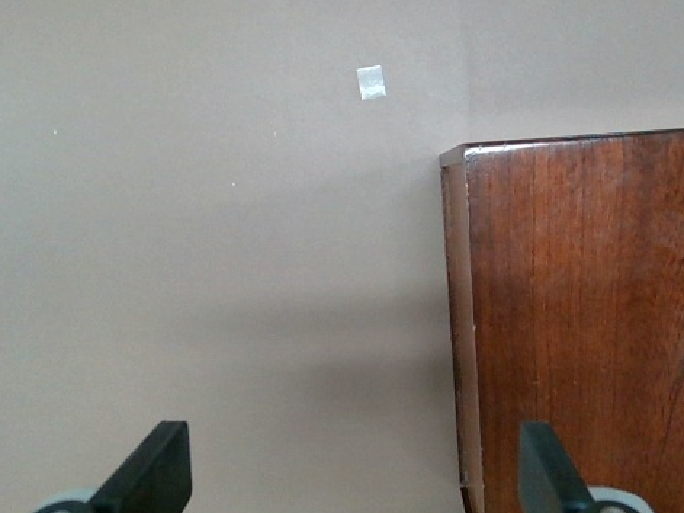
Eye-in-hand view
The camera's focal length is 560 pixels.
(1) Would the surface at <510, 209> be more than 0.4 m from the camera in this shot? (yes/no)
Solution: no
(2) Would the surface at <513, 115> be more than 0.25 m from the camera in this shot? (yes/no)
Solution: yes
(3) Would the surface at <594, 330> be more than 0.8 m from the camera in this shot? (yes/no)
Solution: no
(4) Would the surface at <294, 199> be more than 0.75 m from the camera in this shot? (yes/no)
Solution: no
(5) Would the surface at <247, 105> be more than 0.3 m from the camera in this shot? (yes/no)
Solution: yes
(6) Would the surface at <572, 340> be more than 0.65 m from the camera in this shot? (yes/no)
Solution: no
